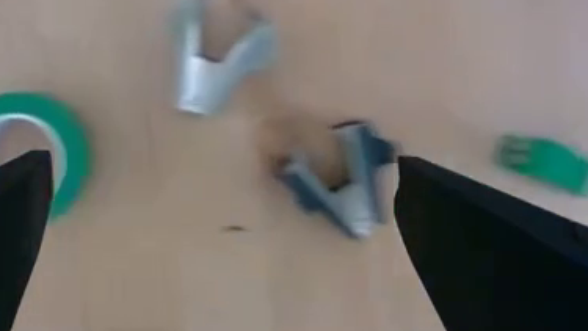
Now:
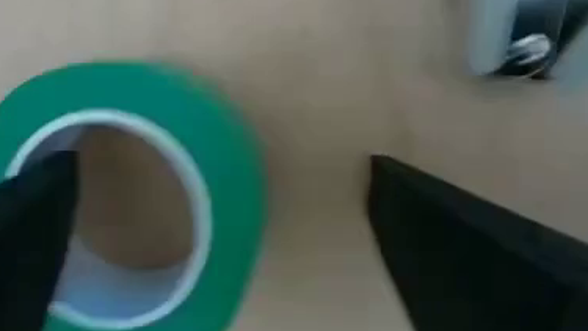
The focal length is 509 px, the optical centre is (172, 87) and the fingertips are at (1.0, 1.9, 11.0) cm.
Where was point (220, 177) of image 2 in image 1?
[71, 146]
